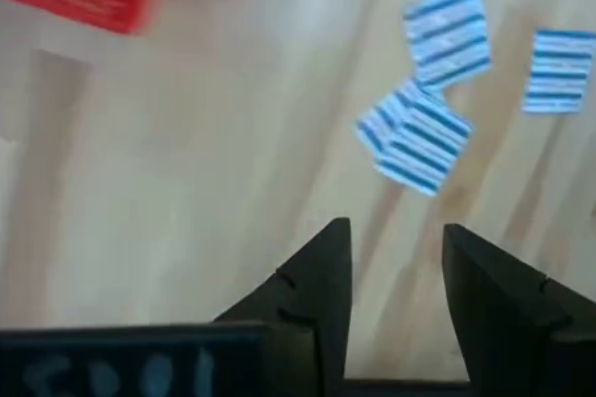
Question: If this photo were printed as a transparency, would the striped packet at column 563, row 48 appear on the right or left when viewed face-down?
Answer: left

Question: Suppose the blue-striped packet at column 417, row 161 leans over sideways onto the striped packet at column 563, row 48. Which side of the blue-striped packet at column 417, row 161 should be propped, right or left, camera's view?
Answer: right

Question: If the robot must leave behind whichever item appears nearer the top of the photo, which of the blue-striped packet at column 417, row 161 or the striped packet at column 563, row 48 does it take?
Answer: the blue-striped packet

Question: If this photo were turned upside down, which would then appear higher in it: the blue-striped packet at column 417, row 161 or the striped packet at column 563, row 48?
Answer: the blue-striped packet

